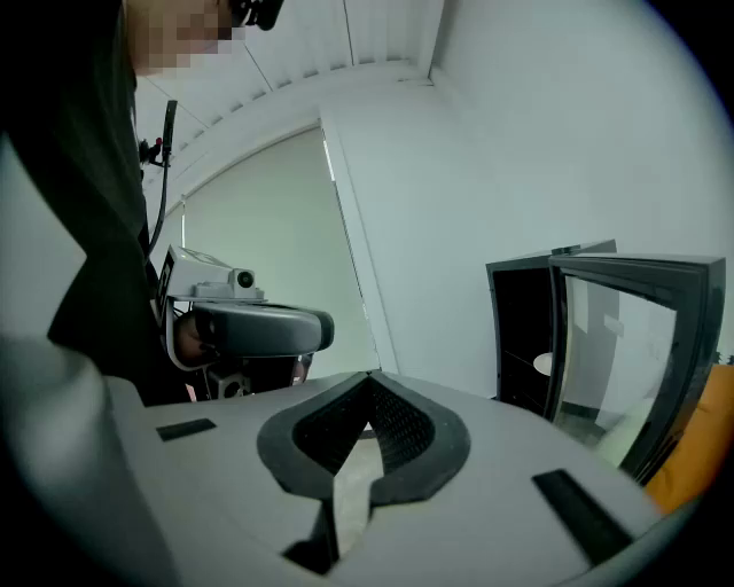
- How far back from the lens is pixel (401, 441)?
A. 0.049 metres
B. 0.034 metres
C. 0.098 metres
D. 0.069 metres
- D
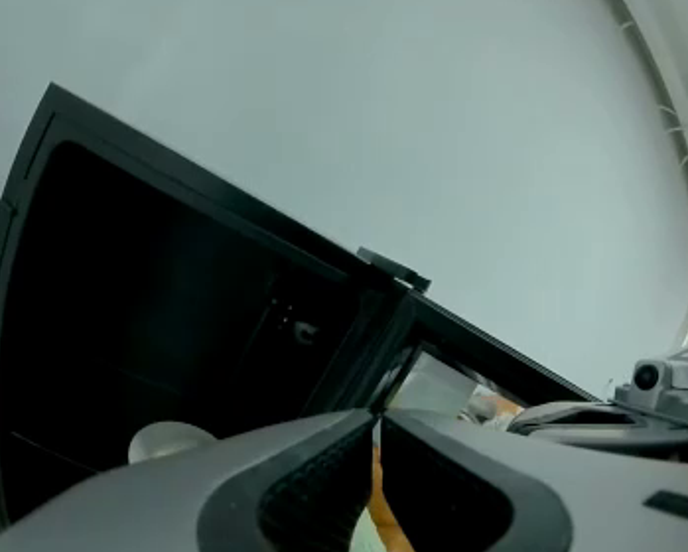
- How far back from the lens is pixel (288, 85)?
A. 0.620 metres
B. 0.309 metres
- A
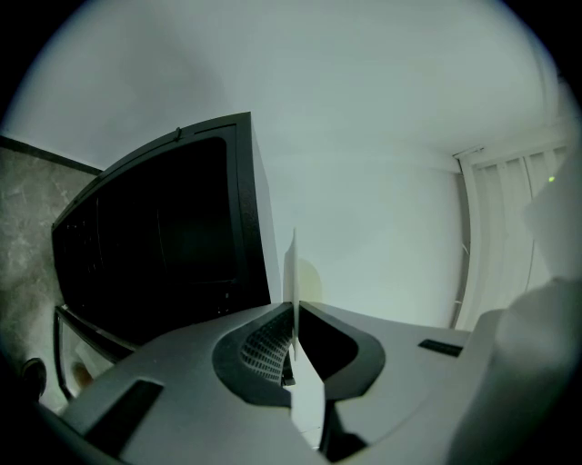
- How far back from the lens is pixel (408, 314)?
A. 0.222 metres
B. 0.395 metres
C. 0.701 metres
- C
